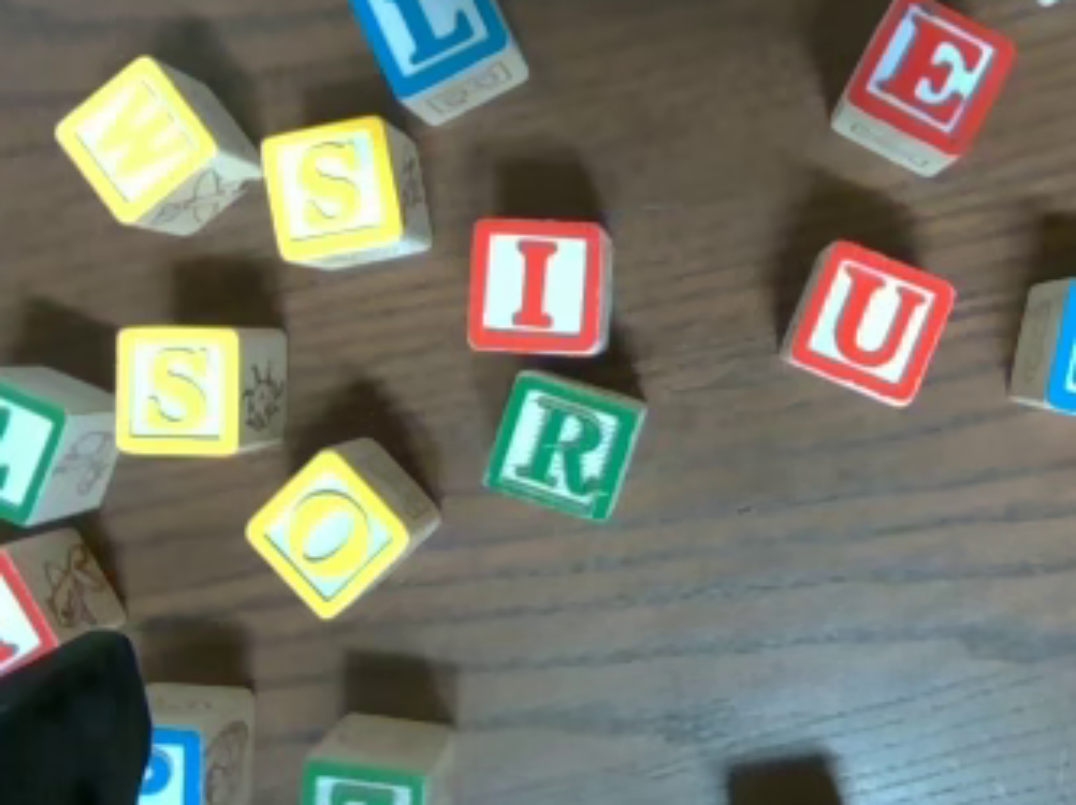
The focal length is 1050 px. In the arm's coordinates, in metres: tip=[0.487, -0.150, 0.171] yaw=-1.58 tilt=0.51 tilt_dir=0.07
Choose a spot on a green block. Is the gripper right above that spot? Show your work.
Green block: pixel (571, 423)
Where the gripper would land: (663, 494)
Gap right in the image ~ -0.020 m
Gap up in the image ~ 0.019 m
Image right, in the arm's axes = (cos(yaw), sin(yaw)) = (cos(-1.58), sin(-1.58)) = (-0.009, -1.000)
Image up, in the arm's axes = (-sin(yaw), cos(yaw)) = (1.000, -0.009)
Move = gap right * image right + gap up * image up = -0.020 * (-0.009, -1.000) + 0.019 * (1.000, -0.009) = (0.019, 0.020) m
Goal = tip + move = (0.487, -0.150) + (0.019, 0.020) = (0.506, -0.130) m
Length of the move = sqrt(0.019**2 + 0.020**2) = 0.028 m
Lined up (within 0.02 m)? 0.028 >= 0.02, so no
